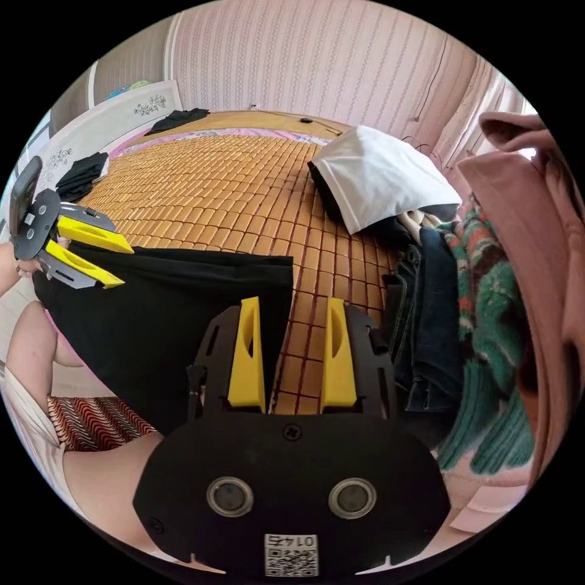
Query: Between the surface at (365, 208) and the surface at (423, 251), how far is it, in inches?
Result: 4.4
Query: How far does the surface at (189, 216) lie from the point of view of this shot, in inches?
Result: 9.7
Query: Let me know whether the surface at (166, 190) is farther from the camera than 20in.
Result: No.
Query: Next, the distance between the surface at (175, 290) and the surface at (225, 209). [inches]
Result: 6.5
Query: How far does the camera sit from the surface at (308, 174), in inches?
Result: 14.2
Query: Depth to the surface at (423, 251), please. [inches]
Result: 6.3
